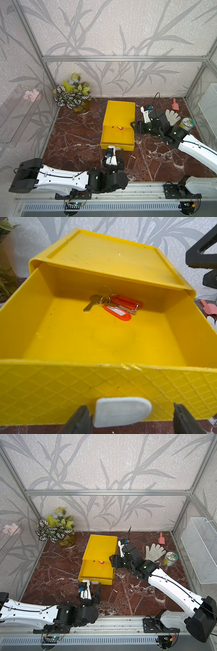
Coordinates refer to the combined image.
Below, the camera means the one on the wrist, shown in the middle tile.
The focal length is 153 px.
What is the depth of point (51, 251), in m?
0.18
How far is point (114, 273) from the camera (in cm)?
18.0
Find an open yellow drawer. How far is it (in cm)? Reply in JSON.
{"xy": [79, 393], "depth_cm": 9.4}
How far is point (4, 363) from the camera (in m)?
0.07
